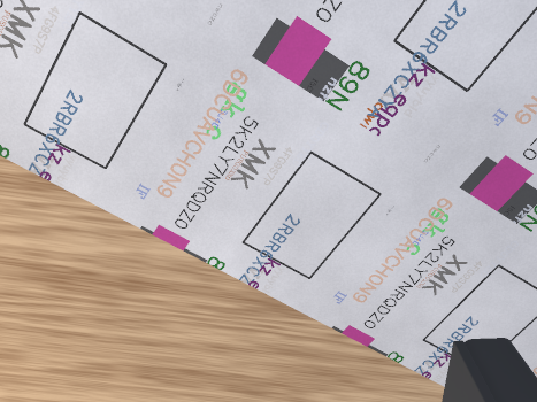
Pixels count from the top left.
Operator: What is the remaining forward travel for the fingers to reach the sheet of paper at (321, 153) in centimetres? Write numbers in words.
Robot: eleven centimetres
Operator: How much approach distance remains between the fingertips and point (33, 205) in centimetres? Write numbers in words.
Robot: eleven centimetres
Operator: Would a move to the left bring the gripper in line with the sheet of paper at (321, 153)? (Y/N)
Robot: N
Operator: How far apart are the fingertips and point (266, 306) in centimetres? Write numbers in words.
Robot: thirteen centimetres
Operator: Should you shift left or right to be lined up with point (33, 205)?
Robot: left
